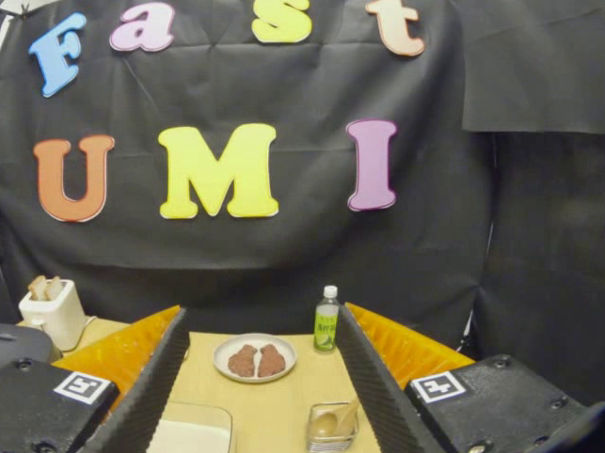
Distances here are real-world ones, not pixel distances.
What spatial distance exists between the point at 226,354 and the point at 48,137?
91.1 centimetres

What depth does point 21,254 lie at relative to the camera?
2.237 ft

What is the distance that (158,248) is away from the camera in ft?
2.764

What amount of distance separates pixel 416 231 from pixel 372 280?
0.751 feet

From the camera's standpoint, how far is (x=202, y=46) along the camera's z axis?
0.752 m

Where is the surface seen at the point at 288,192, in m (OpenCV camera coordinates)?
(-0.041, -0.114, 0.887)

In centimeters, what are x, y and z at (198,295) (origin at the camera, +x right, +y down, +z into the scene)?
(-31.8, 25.3, 88.9)

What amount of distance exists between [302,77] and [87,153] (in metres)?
0.730

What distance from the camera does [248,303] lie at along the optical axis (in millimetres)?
924

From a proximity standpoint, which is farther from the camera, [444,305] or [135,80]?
[444,305]

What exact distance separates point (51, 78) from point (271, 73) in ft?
2.442

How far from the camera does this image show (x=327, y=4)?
0.789 meters

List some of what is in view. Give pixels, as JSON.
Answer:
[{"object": "table", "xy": [267, 451]}, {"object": "spoon", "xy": [335, 418]}]

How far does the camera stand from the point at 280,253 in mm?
902

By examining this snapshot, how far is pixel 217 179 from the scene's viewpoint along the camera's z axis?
854 millimetres

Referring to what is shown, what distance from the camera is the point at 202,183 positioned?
2.784 ft

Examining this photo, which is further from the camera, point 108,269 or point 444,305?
point 444,305
